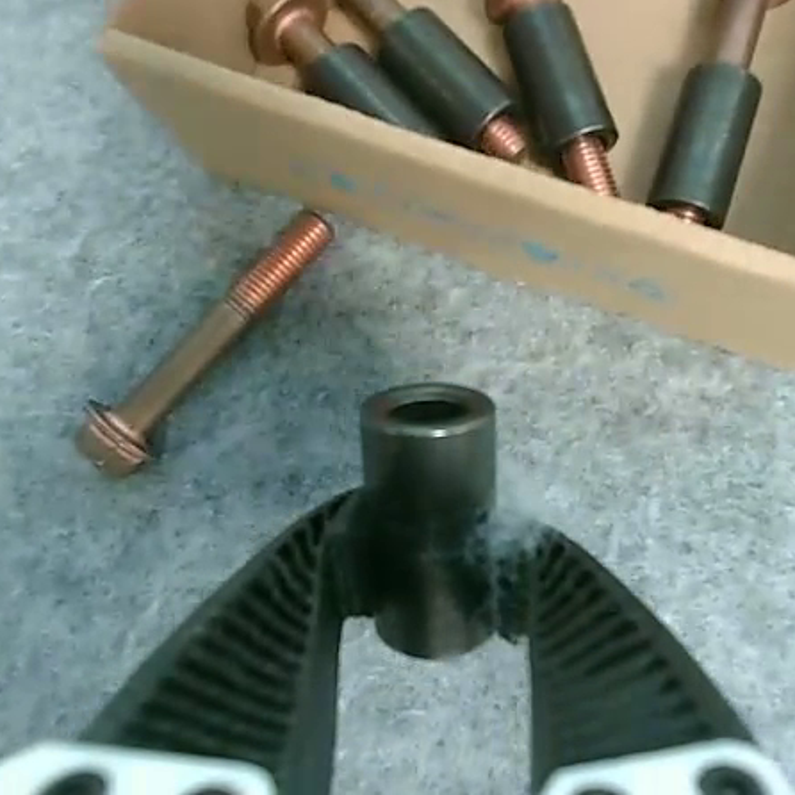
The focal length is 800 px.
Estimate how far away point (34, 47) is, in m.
0.211
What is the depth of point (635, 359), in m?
0.183
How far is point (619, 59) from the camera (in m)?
0.194
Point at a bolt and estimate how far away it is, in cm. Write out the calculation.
Position in the image: (113, 434)
Opposite edges: (89, 459), (331, 240)
Apparent size = √((331 − 89)² + (459 − 240)²) = 326 px
Actual size ≈ 7.3 cm
Distance from the camera = focal length × actual size / apparent size = 800 × 7.3 / 326 = 17.9 cm
